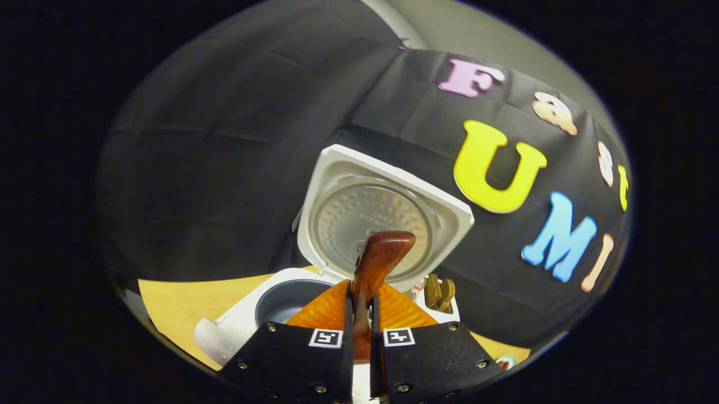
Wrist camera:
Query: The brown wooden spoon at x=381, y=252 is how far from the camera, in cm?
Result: Roughly 9.4 cm.
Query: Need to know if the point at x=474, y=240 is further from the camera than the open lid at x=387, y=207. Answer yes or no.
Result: Yes.
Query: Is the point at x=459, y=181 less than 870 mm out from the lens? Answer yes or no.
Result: Yes.
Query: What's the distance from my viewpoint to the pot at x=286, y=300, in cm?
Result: Roughly 25.2 cm.
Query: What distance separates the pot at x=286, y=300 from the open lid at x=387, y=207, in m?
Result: Roughly 0.246 m.
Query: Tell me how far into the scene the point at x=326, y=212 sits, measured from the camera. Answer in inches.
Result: Roughly 10.3 in.
